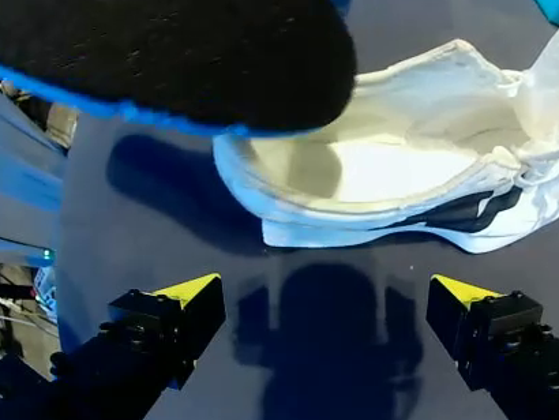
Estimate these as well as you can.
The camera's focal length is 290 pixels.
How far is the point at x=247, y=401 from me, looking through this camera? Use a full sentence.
The point at x=247, y=401 sits 19.2cm from the camera.
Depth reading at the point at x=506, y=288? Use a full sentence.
The camera is separated from the point at x=506, y=288 by 17.0cm.
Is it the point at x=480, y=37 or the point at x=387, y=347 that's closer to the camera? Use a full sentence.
For the point at x=480, y=37 versus the point at x=387, y=347, closer to the camera is the point at x=387, y=347.
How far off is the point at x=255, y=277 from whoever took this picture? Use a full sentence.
The range from the camera to the point at x=255, y=277 is 21.0cm.
